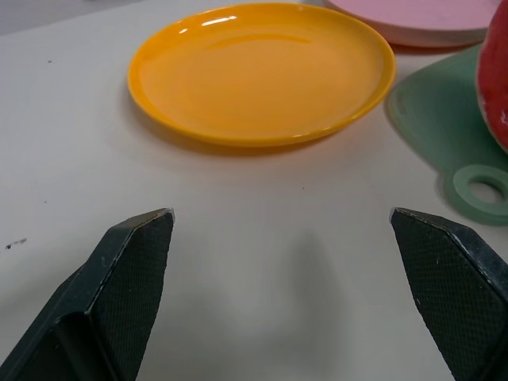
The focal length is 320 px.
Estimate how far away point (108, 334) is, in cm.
6.1
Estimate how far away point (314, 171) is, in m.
0.184
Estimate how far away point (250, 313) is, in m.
0.128
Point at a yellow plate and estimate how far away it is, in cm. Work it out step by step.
Position in the image: (262, 71)
Endpoints: (130, 92), (394, 64)
Apparent size = √((394 − 130)² + (92 − 64)²) = 265 px
Physical size ≈ 19.1 cm
Depth = focal length × physical size ÷ apparent size = 320 × 19.1 ÷ 265 = 23.1 cm
